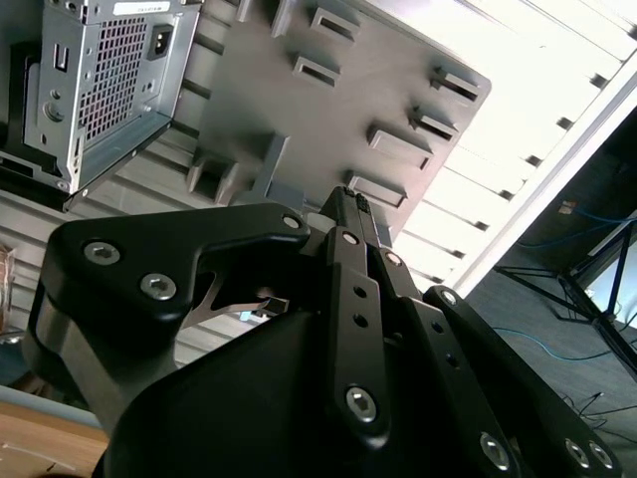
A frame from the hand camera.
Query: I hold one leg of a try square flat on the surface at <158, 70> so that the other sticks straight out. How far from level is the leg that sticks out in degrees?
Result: 4
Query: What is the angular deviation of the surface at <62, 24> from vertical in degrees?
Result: 88
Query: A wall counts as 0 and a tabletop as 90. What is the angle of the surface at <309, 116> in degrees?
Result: 89
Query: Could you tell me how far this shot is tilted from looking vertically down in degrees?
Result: 32
